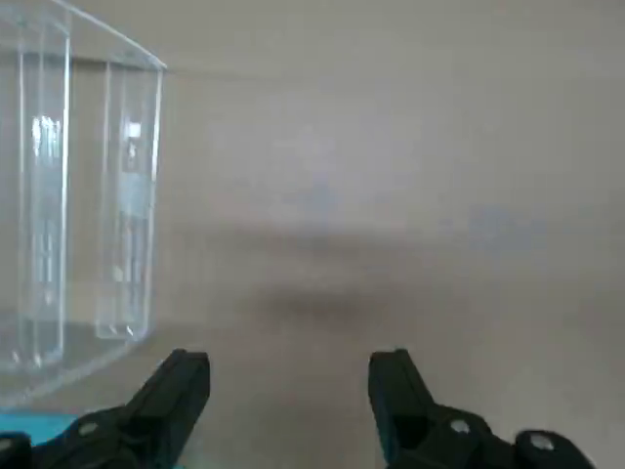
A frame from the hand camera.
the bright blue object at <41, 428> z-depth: 0.447 meters
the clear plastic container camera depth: 0.420 meters
